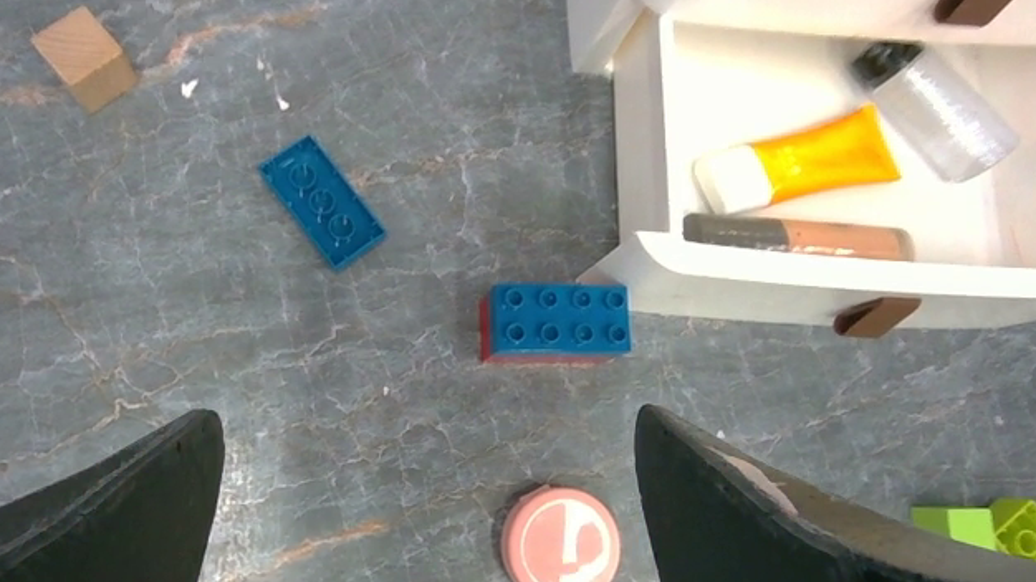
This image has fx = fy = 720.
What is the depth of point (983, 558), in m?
0.076
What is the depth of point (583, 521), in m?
0.335
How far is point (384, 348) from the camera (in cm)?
35.3
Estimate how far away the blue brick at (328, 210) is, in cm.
35.7
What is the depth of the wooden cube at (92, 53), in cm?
32.7
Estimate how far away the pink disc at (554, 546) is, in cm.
34.1
